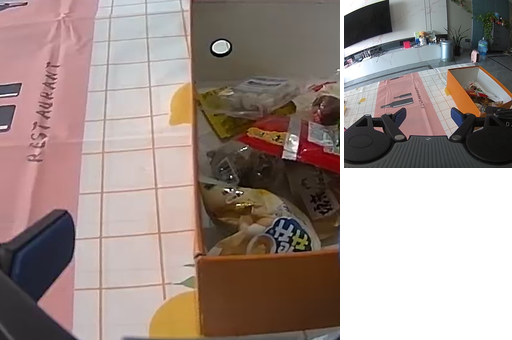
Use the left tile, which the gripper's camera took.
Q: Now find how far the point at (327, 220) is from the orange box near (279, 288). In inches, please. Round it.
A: That's roughly 5 in.
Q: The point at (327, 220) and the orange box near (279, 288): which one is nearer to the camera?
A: It's the orange box near (279, 288).
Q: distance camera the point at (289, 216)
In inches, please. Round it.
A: Around 13 in.
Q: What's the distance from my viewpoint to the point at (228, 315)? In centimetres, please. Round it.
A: Roughly 30 cm.
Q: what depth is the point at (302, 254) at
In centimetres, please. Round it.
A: That's 25 cm.
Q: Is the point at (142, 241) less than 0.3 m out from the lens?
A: no
